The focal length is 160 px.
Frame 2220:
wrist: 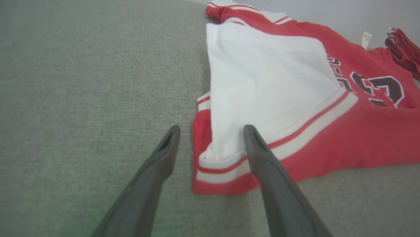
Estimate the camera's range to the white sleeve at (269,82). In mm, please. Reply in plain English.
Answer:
Somewhere near 141 mm.
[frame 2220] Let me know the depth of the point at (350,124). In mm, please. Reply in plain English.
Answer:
The point at (350,124) sits about 136 mm away.
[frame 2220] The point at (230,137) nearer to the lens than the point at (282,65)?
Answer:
yes
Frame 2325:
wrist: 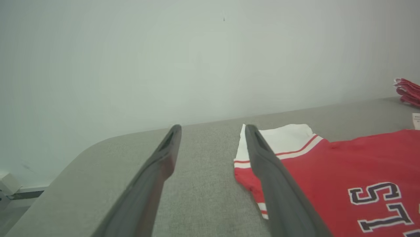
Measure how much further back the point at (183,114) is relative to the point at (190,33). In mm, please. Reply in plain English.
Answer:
111 mm behind.
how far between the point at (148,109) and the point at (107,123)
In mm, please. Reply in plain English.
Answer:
About 161 mm, straight-line.
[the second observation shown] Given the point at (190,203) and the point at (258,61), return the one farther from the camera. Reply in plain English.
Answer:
It would be the point at (258,61).
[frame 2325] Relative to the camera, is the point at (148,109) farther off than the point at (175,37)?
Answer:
yes
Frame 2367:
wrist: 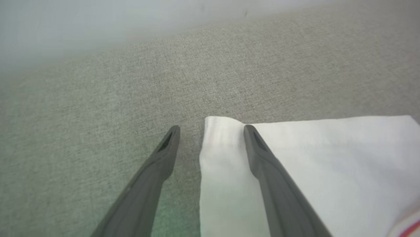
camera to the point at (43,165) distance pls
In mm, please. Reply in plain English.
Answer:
The camera is 94 mm from the point at (43,165).
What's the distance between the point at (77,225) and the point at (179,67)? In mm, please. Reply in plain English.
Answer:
124 mm or so.
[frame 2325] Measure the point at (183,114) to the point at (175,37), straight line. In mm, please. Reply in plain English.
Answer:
About 246 mm apart.
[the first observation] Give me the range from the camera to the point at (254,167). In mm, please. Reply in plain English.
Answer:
Looks like 87 mm.
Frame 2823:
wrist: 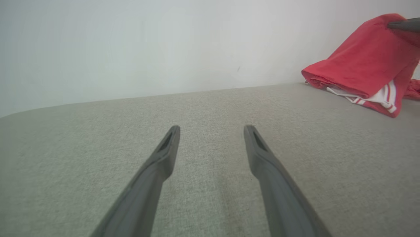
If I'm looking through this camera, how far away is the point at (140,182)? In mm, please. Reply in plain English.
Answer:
Looks like 65 mm.
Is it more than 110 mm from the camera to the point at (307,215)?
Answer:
no
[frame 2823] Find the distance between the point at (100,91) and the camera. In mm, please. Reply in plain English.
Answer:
It's roughly 462 mm from the lens.
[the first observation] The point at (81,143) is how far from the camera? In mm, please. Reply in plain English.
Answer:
Roughly 96 mm.
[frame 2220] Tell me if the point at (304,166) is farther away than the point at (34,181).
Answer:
yes
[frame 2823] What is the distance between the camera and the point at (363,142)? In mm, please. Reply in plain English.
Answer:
Estimated at 204 mm.
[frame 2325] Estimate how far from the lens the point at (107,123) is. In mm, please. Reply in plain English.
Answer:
Close to 566 mm.
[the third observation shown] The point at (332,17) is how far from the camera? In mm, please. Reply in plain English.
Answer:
It's roughly 176 mm from the lens.
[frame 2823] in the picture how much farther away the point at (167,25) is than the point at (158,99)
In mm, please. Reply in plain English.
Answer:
Around 97 mm deeper.
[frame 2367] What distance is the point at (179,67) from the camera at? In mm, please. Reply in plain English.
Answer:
Depth: 132 mm.
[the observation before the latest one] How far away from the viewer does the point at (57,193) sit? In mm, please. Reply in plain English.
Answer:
Depth: 88 mm.
